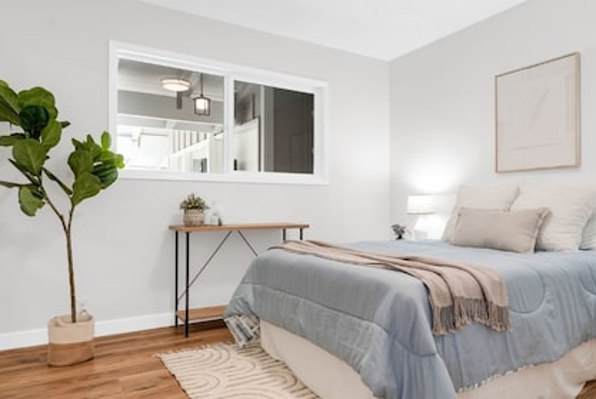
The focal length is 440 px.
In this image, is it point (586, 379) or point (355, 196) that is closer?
point (586, 379)

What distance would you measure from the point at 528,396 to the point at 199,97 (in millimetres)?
3301

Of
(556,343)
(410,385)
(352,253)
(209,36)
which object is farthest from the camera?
(209,36)

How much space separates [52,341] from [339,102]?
321cm

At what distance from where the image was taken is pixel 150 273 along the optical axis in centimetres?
351

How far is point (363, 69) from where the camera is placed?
15.4 feet

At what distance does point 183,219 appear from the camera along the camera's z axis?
3.58m

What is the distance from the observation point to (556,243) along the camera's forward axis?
2637 millimetres

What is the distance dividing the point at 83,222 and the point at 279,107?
206 cm

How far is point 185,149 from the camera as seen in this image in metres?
3.84

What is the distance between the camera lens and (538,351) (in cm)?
192

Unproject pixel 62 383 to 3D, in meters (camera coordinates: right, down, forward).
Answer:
(-1.27, 1.00, 2.45)

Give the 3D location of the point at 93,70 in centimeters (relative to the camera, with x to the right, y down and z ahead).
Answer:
(-150, -95, 333)

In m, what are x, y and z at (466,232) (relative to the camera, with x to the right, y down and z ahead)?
(1.15, 0.22, 2.94)

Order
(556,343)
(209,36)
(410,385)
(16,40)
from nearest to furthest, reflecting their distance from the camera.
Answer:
(410,385) < (556,343) < (16,40) < (209,36)

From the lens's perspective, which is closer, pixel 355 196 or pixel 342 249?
pixel 342 249

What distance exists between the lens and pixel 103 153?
9.39ft

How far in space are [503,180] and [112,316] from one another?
10.7 feet

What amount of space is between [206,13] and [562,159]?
3025 millimetres

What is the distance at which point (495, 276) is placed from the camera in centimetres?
188

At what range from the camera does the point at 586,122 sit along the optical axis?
3.04 meters

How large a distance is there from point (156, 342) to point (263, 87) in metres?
2.43

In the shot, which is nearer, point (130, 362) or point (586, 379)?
point (586, 379)
